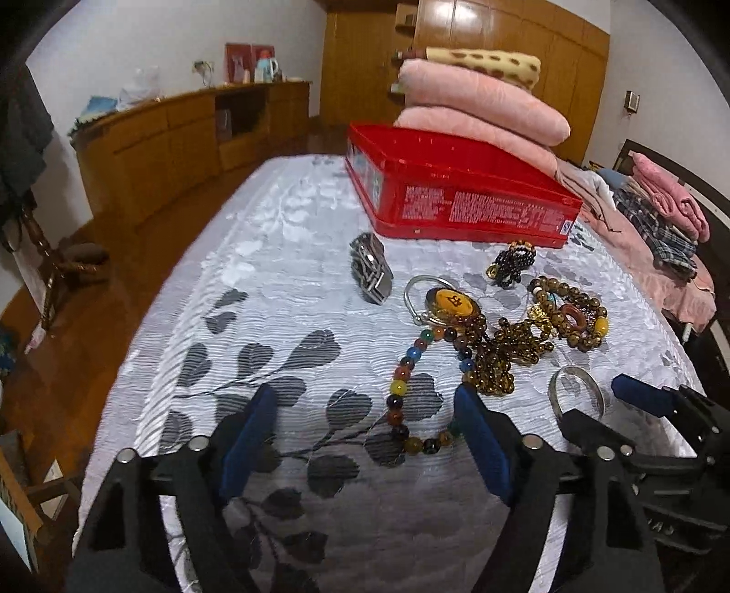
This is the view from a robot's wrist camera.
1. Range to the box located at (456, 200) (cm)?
21.4 cm
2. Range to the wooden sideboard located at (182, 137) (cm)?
106.8 cm
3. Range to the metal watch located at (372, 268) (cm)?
17.6 cm
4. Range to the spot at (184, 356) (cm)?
13.1 cm
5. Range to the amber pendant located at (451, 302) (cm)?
17.0 cm
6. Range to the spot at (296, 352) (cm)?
14.4 cm
